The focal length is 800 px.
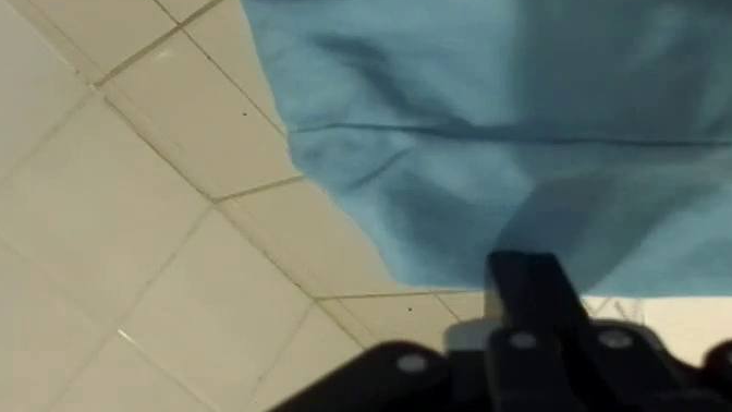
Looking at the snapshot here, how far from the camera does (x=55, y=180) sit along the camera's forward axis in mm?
515

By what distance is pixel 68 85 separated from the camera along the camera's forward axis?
0.53 m

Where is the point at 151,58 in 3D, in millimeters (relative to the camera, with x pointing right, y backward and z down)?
(-125, -469, -86)

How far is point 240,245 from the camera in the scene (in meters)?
0.59

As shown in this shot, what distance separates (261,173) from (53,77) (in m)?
0.15

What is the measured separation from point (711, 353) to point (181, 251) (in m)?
0.47

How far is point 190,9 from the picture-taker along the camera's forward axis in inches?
16.13

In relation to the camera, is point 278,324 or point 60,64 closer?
point 60,64

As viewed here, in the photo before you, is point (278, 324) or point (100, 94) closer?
point (100, 94)

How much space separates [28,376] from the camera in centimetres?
49.3

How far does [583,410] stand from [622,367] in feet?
0.07

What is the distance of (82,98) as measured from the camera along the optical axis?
20.89 inches

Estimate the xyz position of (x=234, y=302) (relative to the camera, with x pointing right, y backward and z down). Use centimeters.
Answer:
(-9.5, -58.1, 7.0)

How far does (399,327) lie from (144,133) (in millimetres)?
225

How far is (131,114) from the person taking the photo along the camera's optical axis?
1.758 feet

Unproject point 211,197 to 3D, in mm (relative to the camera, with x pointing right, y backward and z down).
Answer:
(-110, -575, -6)

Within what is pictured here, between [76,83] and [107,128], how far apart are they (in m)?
0.03

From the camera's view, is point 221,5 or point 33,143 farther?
point 33,143

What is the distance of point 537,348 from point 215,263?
47.2 centimetres

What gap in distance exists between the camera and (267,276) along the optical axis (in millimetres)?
599

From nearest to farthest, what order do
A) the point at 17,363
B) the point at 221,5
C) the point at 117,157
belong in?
1. the point at 221,5
2. the point at 17,363
3. the point at 117,157

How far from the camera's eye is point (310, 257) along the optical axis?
0.57 meters

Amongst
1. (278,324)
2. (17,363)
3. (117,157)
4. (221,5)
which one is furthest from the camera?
(278,324)
